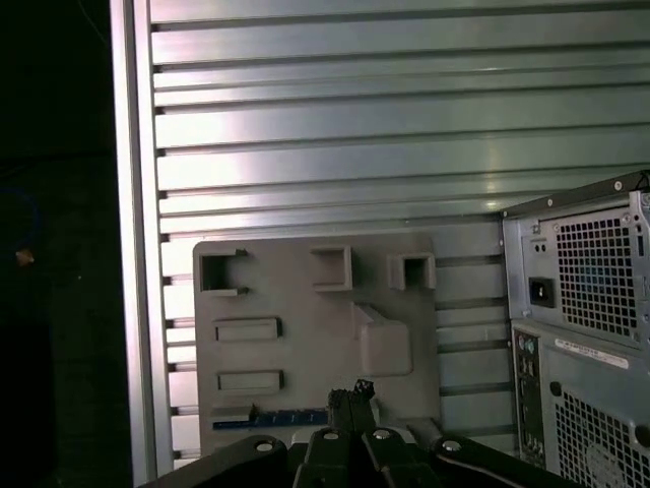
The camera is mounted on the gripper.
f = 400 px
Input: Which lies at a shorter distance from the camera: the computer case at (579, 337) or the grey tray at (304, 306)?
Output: the computer case
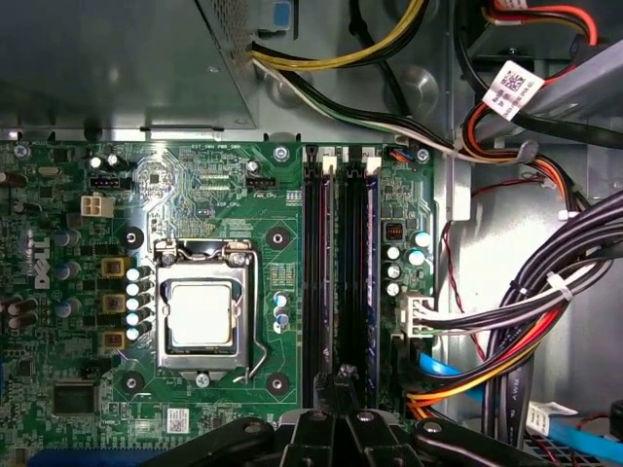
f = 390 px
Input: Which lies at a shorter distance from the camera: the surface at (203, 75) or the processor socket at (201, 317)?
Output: the surface at (203, 75)
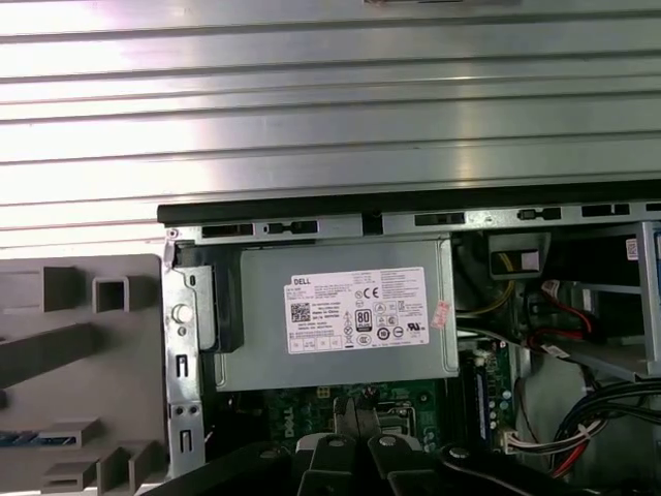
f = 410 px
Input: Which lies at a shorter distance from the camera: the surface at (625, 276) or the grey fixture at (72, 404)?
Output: the surface at (625, 276)
